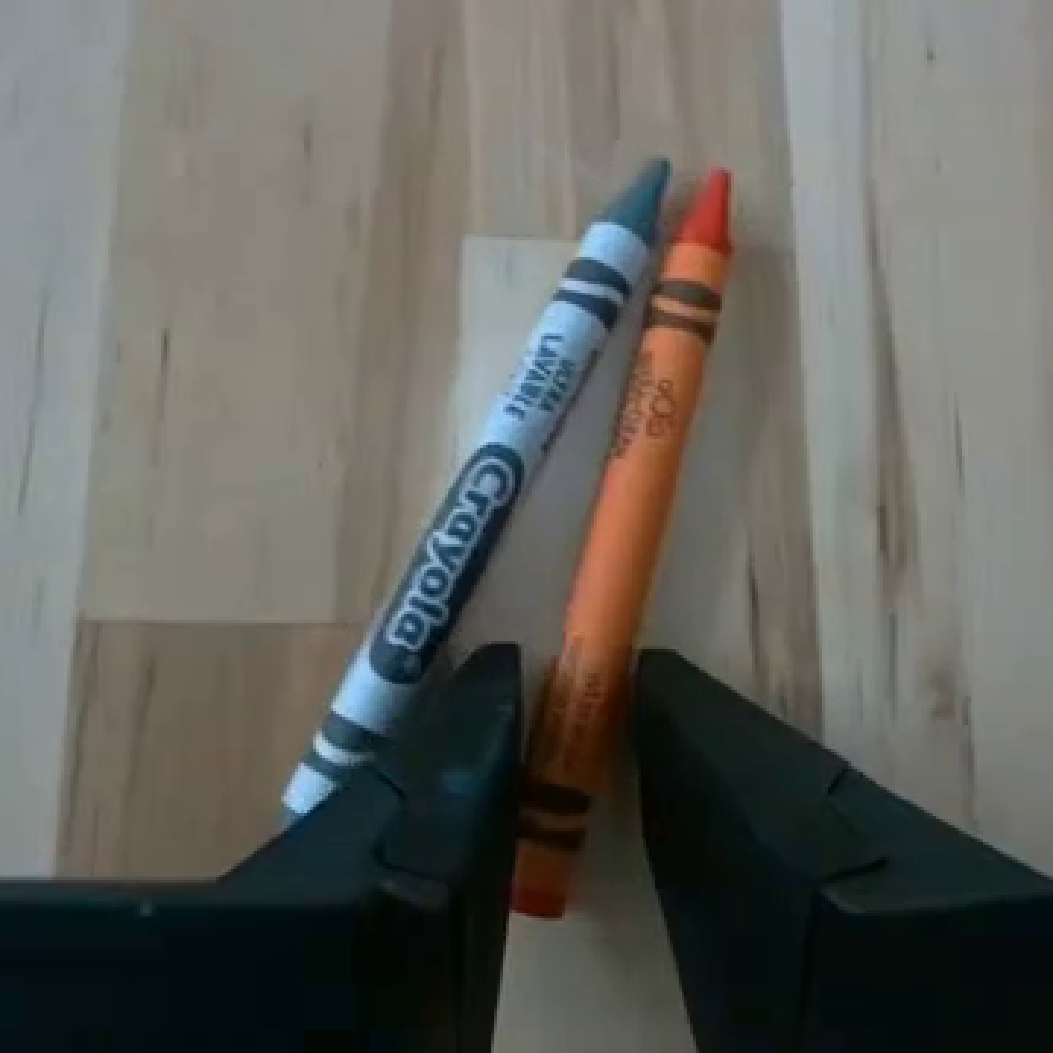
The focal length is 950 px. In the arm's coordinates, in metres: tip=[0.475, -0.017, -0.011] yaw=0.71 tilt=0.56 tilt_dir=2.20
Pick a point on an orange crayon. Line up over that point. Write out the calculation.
Orange crayon: pixel (636, 440)
Going straight down, the gripper lands at: (585, 699)
Error right in the picture ≈ 0.006 m
Error up in the picture ≈ 0.029 m
Picture right, in the arm's axes = (cos(yaw), sin(yaw)) = (cos(0.71), sin(0.71)) = (0.758, 0.652)
Picture up, in the arm's axes = (-sin(yaw), cos(yaw)) = (-0.652, 0.758)
Move = error right * picture right + error up * picture up = 0.006 * (0.758, 0.652) + 0.029 * (-0.652, 0.758) = (-0.014, 0.026) m
Goal = tip + move = (0.475, -0.017) + (-0.014, 0.026) = (0.461, 0.009) m
Distance to move = sqrt((-0.014)^2 + 0.026^2) = 0.030 m
Lined up to begin with (within 0.02 m)? 0.030 >= 0.02, so no
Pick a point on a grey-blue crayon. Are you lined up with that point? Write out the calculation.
Grey-blue crayon: pixel (478, 527)
Going straight down, the gripper lands at: (585, 699)
Error right in the picture ≈ -0.013 m
Error up in the picture ≈ 0.019 m
Picture right, in the arm's axes = (cos(yaw), sin(yaw)) = (cos(0.71), sin(0.71)) = (0.758, 0.652)
Picture up, in the arm's axes = (-sin(yaw), cos(yaw)) = (-0.652, 0.758)
Move = error right * picture right + error up * picture up = -0.013 * (0.758, 0.652) + 0.019 * (-0.652, 0.758) = (-0.022, 0.006) m
Goal = tip + move = (0.475, -0.017) + (-0.022, 0.006) = (0.453, -0.011) m
Distance to move = sqrt((-0.022)^2 + 0.006^2) = 0.023 m
Lined up (within 0.02 m)? 0.023 >= 0.02, so no
